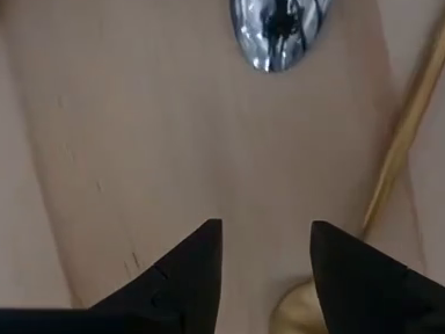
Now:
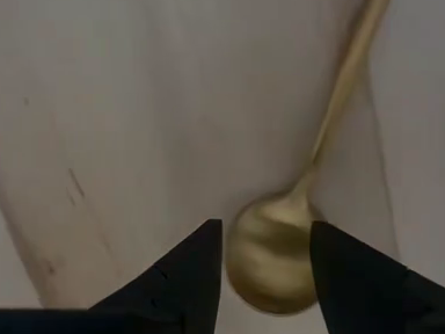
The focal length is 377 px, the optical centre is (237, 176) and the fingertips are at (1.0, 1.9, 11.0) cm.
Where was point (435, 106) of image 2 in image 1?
out of view
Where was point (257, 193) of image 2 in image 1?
[298, 278]
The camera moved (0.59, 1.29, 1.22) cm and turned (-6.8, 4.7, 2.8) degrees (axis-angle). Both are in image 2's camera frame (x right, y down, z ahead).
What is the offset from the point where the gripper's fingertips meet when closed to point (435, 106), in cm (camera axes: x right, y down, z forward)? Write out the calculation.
In image 1: out of view, so can't triangulate
Depth ≈ 12.8 cm
Right of the camera = (x - centre x) · depth / focal length = (435 - 237) · 12.8 / 377 = 6.7 cm
Down from the camera = (y - centre y) · depth / focal length = (106 - 176) · 12.8 / 377 = -2.4 cm
From the fingertips = (right, down, depth) - fingertips = (6.7, -2.4, 12.8) - (1.0, 1.9, 11.0) = (5.7, -4.3, 1.8) cm
Between the fingers? no
